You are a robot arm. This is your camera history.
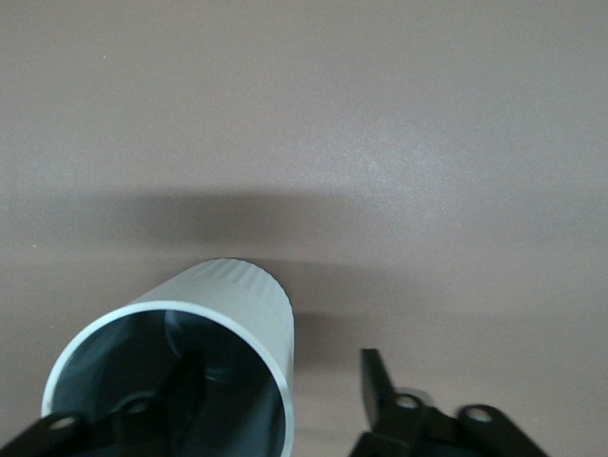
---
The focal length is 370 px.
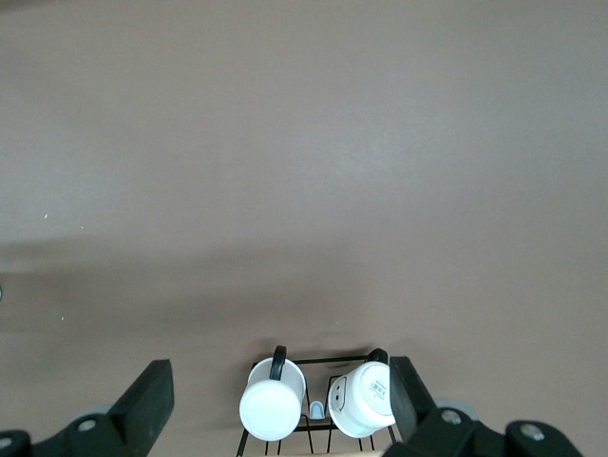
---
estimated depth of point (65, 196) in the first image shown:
208 mm
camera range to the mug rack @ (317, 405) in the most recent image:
545 mm
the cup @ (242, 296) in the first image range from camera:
162 mm
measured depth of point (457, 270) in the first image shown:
211 mm
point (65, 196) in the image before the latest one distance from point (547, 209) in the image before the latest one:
276 mm
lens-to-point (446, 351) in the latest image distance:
654 mm
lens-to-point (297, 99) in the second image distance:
617 mm
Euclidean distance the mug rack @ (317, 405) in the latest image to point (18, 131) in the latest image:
680 mm
